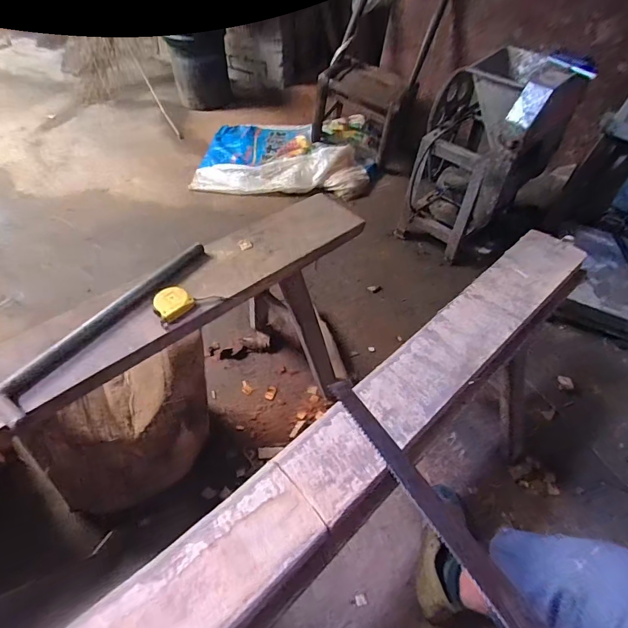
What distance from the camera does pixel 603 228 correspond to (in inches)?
56.32

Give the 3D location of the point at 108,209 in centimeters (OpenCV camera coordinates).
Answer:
(-87.1, -44.4, 176.9)

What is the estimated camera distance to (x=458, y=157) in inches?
50.05

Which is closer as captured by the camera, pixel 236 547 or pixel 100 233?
pixel 236 547

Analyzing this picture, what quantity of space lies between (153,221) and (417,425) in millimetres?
1458

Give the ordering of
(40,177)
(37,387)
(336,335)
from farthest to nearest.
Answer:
1. (40,177)
2. (336,335)
3. (37,387)

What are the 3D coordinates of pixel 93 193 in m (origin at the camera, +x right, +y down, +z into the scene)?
(-0.979, -0.536, 1.858)

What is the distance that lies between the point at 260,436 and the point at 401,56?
5.432 ft

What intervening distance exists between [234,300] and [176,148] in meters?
1.587

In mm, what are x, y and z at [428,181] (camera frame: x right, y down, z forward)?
(428, -495, 1562)

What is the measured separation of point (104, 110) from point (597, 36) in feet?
7.325

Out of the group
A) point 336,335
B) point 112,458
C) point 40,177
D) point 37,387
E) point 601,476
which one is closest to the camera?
point 37,387

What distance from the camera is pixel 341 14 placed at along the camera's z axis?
2338 millimetres

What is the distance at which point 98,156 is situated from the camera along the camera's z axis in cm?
200.1

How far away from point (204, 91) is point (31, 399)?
2.067 meters

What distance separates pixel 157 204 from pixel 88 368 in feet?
4.280

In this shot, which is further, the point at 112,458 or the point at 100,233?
the point at 100,233

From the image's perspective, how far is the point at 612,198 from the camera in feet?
4.827

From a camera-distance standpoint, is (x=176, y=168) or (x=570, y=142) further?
(x=176, y=168)

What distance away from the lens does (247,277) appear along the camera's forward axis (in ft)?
2.535

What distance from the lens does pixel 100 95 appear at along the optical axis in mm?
2293

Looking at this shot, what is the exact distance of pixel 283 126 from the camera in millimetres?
2146

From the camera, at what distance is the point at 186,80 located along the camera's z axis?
7.087ft
